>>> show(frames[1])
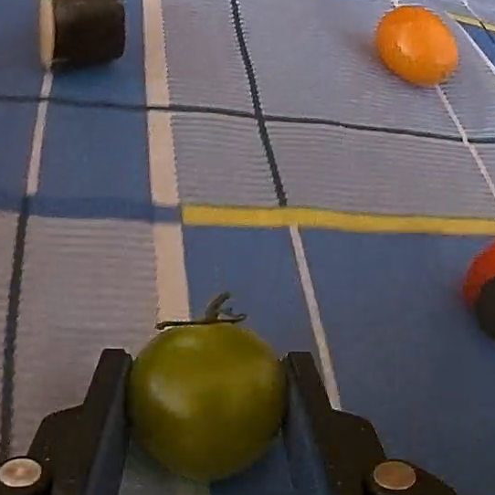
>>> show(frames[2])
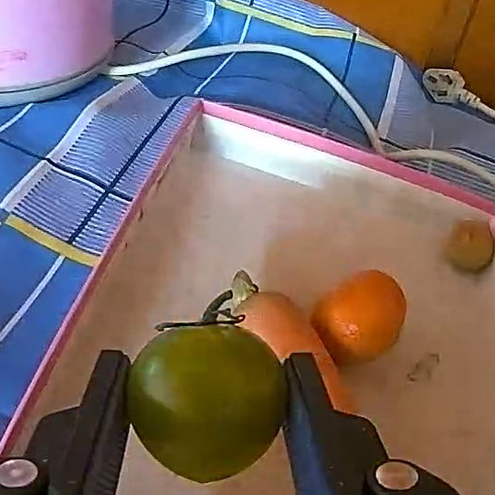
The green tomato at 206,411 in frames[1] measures 3 centimetres across.
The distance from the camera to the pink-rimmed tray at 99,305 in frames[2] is 21 centimetres.
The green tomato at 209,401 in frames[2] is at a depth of 10 centimetres.
